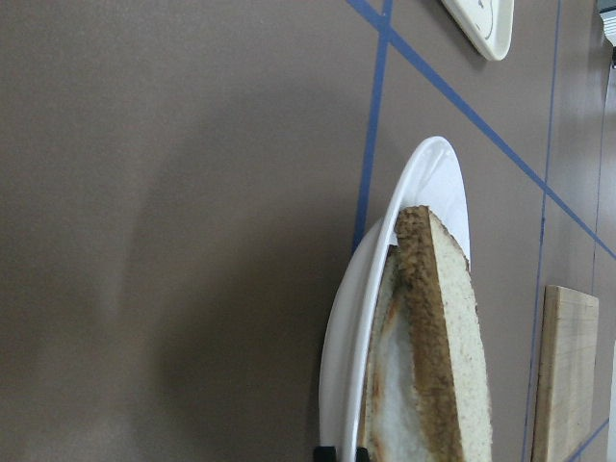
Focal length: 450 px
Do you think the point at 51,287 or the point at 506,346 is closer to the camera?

the point at 51,287

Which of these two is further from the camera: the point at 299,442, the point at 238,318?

the point at 299,442

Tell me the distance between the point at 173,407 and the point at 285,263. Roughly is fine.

3 inches

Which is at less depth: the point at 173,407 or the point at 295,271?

the point at 173,407

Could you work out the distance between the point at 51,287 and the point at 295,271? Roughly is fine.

4 inches

